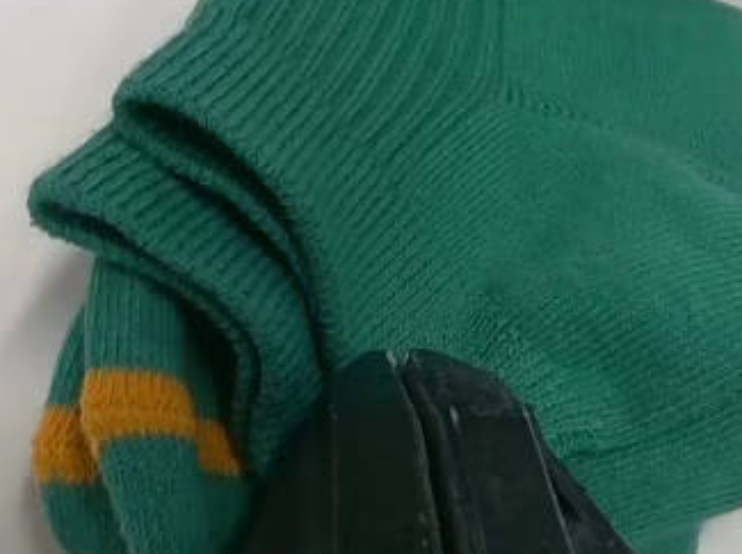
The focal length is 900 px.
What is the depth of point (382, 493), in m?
0.07
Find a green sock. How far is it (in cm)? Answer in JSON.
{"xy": [425, 124], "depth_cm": 11.0}
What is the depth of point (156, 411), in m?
0.08
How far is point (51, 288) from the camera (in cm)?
12.8
